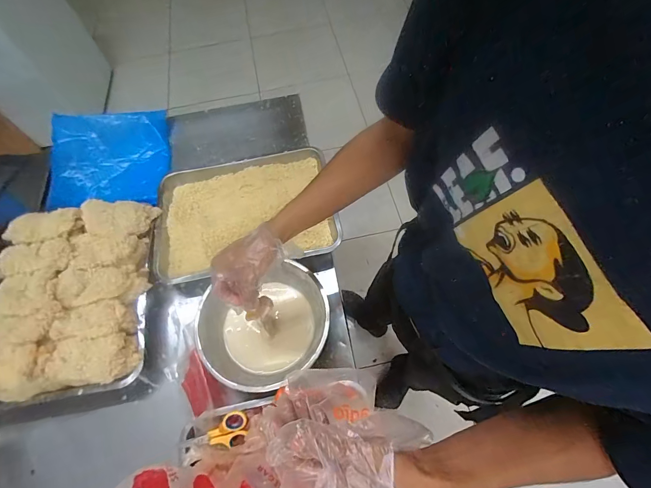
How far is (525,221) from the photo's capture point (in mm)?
226

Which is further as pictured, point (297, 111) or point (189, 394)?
point (297, 111)

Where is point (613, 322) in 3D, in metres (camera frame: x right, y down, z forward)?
(0.172, 0.047, 0.201)

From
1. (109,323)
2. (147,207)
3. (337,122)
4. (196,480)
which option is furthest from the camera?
(337,122)

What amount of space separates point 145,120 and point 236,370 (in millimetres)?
676

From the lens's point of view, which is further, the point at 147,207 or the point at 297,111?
the point at 297,111

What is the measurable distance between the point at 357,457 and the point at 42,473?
618 millimetres

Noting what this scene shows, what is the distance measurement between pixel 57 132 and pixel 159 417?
0.711 meters

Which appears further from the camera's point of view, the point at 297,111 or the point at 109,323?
the point at 297,111

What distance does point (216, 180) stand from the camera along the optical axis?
2.627ft

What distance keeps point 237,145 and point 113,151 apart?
1.011 ft

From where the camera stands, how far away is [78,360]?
1.826 ft

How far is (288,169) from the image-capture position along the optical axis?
798 millimetres

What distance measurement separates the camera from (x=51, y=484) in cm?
57.9

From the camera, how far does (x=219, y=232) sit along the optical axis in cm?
72.0

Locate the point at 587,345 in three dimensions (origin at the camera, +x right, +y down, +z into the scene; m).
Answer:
(0.175, 0.068, 0.225)

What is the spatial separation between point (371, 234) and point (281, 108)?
890mm

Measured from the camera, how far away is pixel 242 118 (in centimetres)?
91.1

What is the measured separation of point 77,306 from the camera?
0.591m

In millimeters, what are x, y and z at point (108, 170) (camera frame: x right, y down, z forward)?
(-546, -186, 845)

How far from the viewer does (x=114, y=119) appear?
2.749 ft

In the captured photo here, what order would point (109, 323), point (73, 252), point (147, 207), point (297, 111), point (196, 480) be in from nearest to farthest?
point (196, 480) → point (109, 323) → point (73, 252) → point (147, 207) → point (297, 111)

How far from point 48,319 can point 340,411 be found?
51.0 cm
